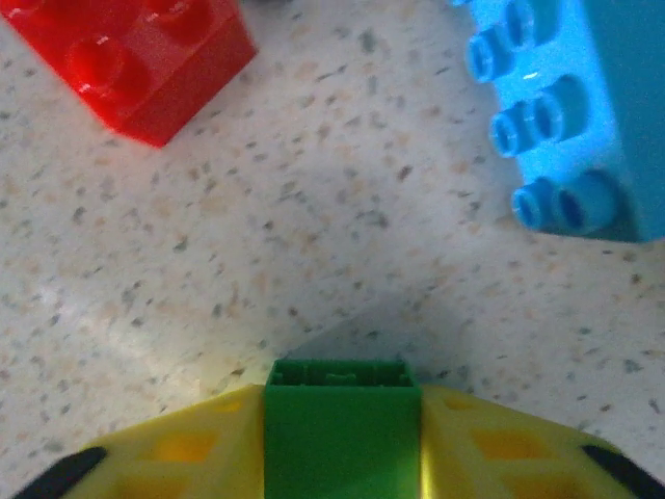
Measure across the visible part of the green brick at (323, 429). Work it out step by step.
Actual size: about 3.1 cm
Opposite edges: (264, 429), (420, 429)
Size in pixels = 420 - 264 = 156 px
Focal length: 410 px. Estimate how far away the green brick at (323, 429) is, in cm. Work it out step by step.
Distance = focal length * actual size / size in pixels = 410 * 3.1 / 156 = 8.1 cm
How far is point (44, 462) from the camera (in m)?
0.098
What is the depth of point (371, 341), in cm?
9.5
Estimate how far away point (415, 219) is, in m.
0.092
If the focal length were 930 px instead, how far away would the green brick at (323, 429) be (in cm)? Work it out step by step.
Distance = focal length * actual size / size in pixels = 930 * 3.1 / 156 = 18.5 cm
